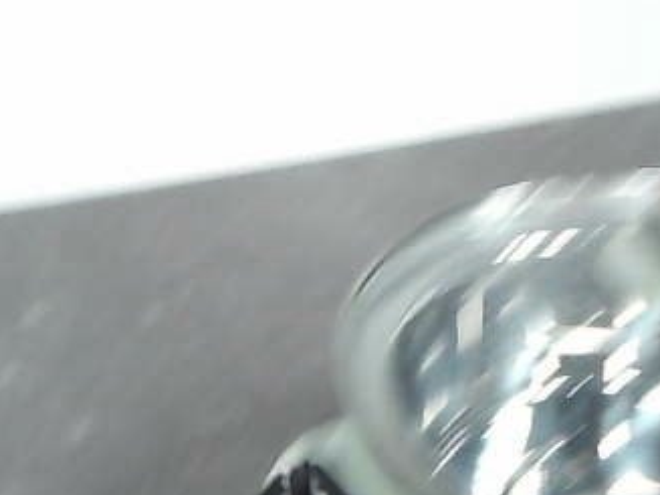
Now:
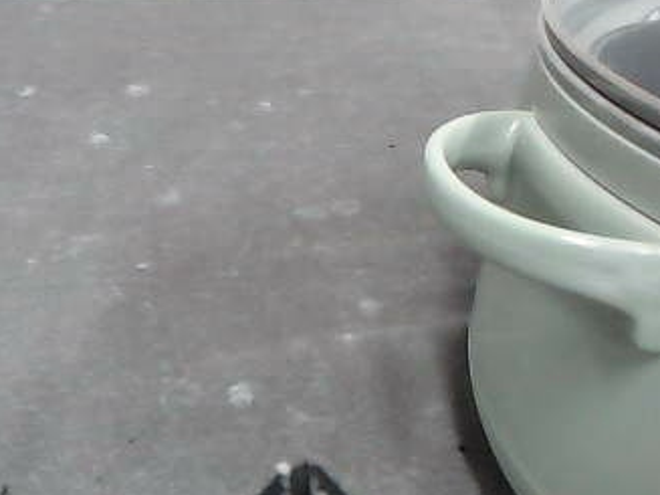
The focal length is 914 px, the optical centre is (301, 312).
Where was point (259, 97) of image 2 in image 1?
[146, 306]
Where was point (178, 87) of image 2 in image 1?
[71, 307]
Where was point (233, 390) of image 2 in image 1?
out of view
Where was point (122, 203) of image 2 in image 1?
[34, 446]
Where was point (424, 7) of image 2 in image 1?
[283, 179]
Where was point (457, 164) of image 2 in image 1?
hidden
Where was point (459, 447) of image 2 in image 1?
out of view
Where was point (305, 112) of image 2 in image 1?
[189, 314]
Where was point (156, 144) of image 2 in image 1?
[58, 375]
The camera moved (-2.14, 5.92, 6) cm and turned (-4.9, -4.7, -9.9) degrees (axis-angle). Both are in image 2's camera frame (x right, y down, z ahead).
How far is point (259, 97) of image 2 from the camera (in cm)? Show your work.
Match in image 1: (146, 306)
Lens distortion: small
Without the rotation = (146, 306) rotated by (4.9, 4.7, 9.9) degrees = (231, 208)
Disparity in y = 208 - 97 = 111 px
Pixels from centre = 208 - 312 = -104 px
Depth = (focal length * move down - pixels from centre * move ahead) / disparity = (914 * 5.92 - (-104) * 6) / 111 = (5410.88 - (-624)) / 111 = 6034.88 / 111 = 54.4 cm
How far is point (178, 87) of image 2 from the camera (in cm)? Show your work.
Match in image 1: (71, 307)
Lens distortion: small
Without the rotation = (71, 307) rotated by (4.9, 4.7, 9.9) degrees = (159, 197)
Disparity in y = 197 - 87 = 110 px
Pixels from centre = 197 - 312 = -115 px
Depth = (focal length * move down - pixels from centre * move ahead) / disparity = (914 * 5.92 - (-115) * 6) / 110 = (5410.88 - (-690)) / 110 = 6100.88 / 110 = 55.5 cm
